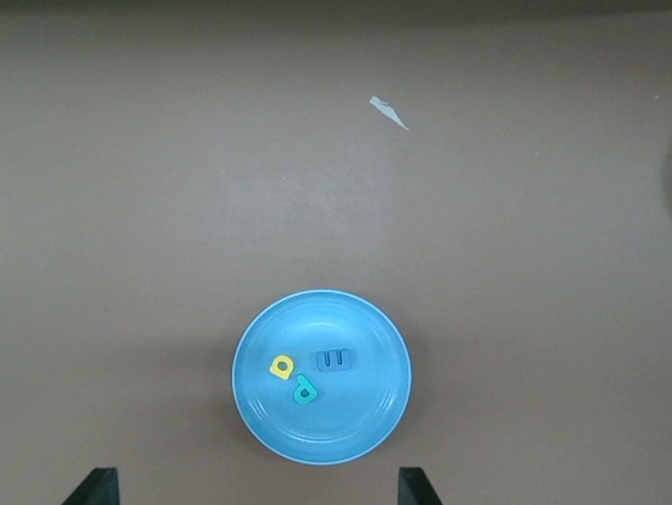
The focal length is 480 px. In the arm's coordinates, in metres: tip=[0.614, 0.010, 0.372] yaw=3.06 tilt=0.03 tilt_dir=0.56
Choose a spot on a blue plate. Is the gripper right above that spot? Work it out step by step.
Blue plate: pixel (365, 428)
Spot straight below the gripper: (289, 318)
Error right in the image ≈ 0.084 m
Error up in the image ≈ -0.127 m
Image right, in the arm's axes = (cos(yaw), sin(yaw)) = (cos(3.06), sin(3.06)) = (-0.997, 0.082)
Image up, in the arm's axes = (-sin(yaw), cos(yaw)) = (-0.082, -0.997)
Move = error right · image right + error up · image up = 0.084 · (-0.997, 0.082) + (-0.127) · (-0.082, -0.997) = (-0.073, 0.134) m
New position = tip + move = (0.614, 0.010) + (-0.073, 0.134) = (0.541, 0.144) m
Length of the move = √((-0.073)² + 0.134²) = 0.153 m
Lined up (within 0.02 m)? 0.153 ≥ 0.02, so no
